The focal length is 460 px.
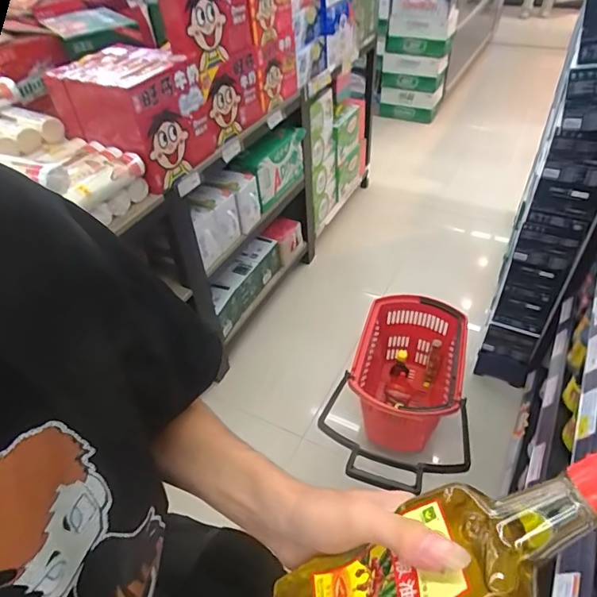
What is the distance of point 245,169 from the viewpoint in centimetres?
148.0

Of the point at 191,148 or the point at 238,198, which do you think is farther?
the point at 238,198

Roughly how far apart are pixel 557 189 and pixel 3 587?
1.302 m

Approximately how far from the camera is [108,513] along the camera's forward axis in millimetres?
291

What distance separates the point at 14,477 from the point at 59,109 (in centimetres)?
112.2

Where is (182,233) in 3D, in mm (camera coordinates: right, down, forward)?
(-313, -176, 1227)

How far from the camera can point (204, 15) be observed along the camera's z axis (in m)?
1.094

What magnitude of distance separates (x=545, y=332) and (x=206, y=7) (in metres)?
1.317

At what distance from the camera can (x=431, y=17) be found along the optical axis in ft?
7.627

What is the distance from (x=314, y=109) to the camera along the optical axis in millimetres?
1706

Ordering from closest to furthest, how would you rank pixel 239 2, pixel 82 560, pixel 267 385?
pixel 82 560
pixel 239 2
pixel 267 385

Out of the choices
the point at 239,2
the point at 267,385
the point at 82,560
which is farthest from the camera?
the point at 267,385

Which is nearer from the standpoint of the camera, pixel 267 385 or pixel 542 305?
pixel 542 305

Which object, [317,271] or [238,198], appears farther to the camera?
[317,271]

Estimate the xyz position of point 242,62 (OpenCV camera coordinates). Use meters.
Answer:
(-0.153, -0.644, 1.246)

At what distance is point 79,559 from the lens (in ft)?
0.931

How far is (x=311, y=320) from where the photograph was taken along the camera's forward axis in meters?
2.036

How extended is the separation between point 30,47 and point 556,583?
1575mm

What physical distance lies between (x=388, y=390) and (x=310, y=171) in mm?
921

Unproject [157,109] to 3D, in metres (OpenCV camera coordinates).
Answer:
(-0.325, -0.437, 1.055)

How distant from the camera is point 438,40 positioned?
2.410 m

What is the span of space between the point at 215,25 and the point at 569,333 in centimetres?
121.7

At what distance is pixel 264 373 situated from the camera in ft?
6.461
